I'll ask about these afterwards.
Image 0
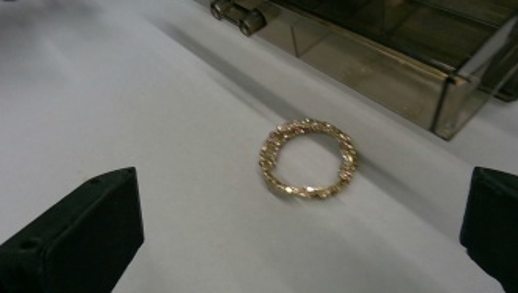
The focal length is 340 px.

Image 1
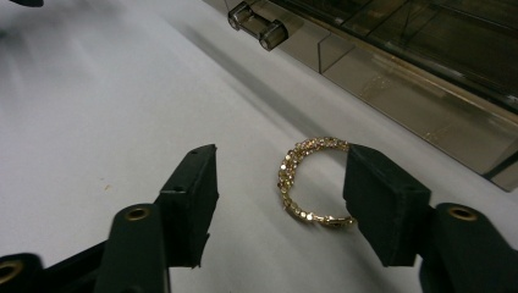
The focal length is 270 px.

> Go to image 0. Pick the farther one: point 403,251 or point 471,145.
The farther one is point 471,145.
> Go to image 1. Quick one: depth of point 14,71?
Estimated at 9.3 inches.
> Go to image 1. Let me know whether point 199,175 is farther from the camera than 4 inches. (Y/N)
N
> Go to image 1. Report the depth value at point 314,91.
That's 6.3 inches.
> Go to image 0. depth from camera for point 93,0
Point 93,0 sits about 12.9 inches away.
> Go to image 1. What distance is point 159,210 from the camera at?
Point 159,210 sits about 2.6 inches away.
